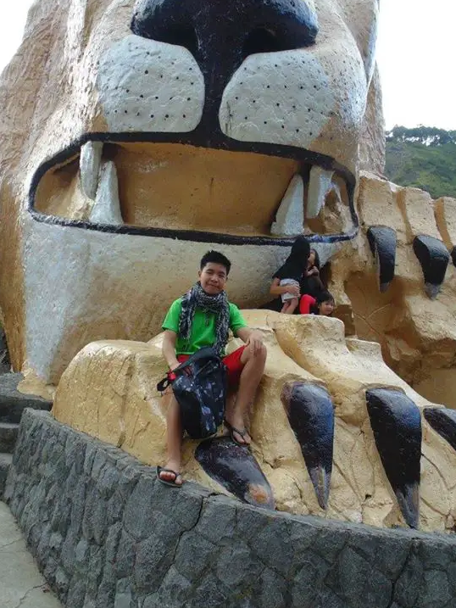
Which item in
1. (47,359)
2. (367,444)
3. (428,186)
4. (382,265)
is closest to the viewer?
(367,444)

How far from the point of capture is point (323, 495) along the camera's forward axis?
2046 millimetres

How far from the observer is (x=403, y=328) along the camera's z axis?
14.4 feet

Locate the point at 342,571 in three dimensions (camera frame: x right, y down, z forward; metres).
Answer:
(0.30, 0.71, 1.81)

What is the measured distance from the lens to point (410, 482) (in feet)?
7.14

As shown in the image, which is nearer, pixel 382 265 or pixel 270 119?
pixel 270 119

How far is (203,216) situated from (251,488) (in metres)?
1.73

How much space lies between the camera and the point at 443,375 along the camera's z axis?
4507 mm

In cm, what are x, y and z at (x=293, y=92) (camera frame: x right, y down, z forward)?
(31, -99, 307)

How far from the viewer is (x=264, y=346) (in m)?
2.34

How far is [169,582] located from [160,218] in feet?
6.30

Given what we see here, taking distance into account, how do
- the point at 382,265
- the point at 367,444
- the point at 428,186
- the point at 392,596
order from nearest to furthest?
the point at 392,596, the point at 367,444, the point at 382,265, the point at 428,186

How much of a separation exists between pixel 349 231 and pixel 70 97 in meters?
1.74

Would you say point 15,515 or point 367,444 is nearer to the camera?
point 367,444

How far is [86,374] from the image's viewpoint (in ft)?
9.18

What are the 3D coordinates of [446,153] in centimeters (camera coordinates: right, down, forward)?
(1408, -974, 4279)

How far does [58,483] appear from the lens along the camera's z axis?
8.89ft

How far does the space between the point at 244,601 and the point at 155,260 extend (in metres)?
1.76

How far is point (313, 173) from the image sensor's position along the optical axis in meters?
3.38

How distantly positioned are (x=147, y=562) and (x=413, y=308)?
9.50 feet

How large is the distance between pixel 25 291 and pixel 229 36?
177cm

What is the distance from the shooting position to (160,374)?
2474 mm
